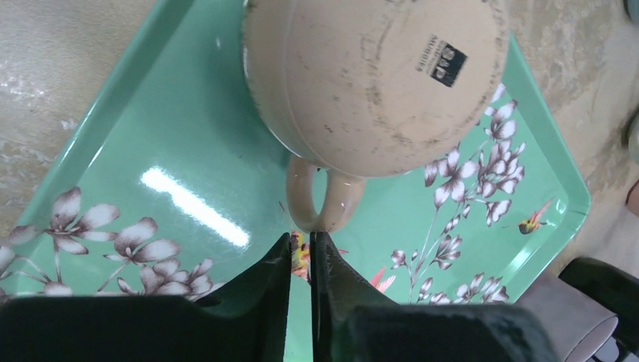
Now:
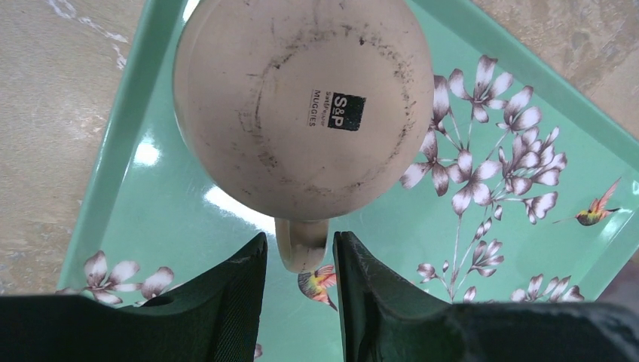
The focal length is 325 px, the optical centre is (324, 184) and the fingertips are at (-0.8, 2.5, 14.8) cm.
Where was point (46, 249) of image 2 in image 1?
[3, 174]
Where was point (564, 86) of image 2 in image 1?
[542, 105]
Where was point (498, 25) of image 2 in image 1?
[512, 37]
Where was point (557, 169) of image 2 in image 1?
[516, 180]
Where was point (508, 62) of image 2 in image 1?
[506, 75]
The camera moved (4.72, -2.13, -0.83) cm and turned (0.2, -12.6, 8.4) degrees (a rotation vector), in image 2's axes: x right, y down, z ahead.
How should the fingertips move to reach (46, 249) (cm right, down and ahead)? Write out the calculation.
In image 1: (3, 174)
Lens distortion: small
With the camera's turn undone = (3, 174) rotated by (-0.2, 12.6, -8.4) degrees = (122, 211)
Disparity in x = 122 − 46 = 76 px
Pixels from centre = 122 − 324 = -202 px
Depth = (focal length × move right − pixels from centre × move ahead) / disparity = (325 × 4.72 − (-202) × (-0.83)) / 76 = (1534 − 167.66) / 76 = 1366.34 / 76 = 18.0 cm
Right of the camera ≈ -15.6 cm
Down from the camera ≈ 3.6 cm
From the fingertips = (right, down, depth) − fingertips = (-15.6, 3.6, 18.0) − (-0.8, 2.5, 14.8) = (-14.8, 1.1, 3.2) cm
Between the fingers? no
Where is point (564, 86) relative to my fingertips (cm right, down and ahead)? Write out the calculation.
In image 1: (542, 105)
Lens distortion: small
With the camera's turn undone = (542, 105) rotated by (-0.2, 12.6, -8.4) degrees = (647, 48)
Disparity in x = 647 − 564 = 83 px
Pixels from centre = 647 − 324 = 323 px
Depth = (focal length × move right − pixels from centre × move ahead) / disparity = (325 × 4.72 − 323 × (-0.83)) / 83 = (1534 − (-268.09)) / 83 = 1802.09 / 83 = 21.7 cm
Right of the camera ≈ 16.3 cm
Down from the camera ≈ -6.6 cm
From the fingertips = (right, down, depth) − fingertips = (16.3, -6.6, 21.7) − (-0.8, 2.5, 14.8) = (17.1, -9.1, 6.9) cm
Between the fingers? no
